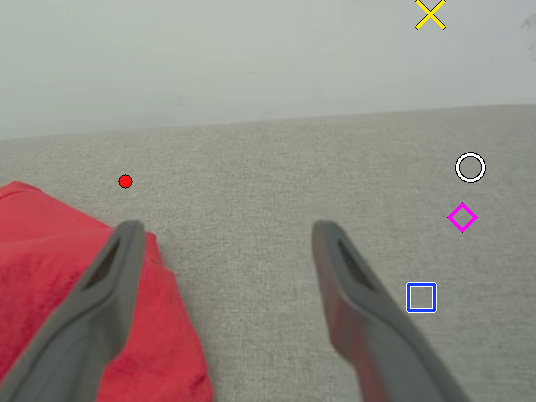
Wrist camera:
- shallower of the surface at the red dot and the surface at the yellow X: surface at the red dot
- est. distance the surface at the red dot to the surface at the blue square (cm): 24.7
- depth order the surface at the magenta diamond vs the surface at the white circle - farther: surface at the white circle
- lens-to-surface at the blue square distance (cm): 24.8
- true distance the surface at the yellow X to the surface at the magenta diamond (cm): 36.9
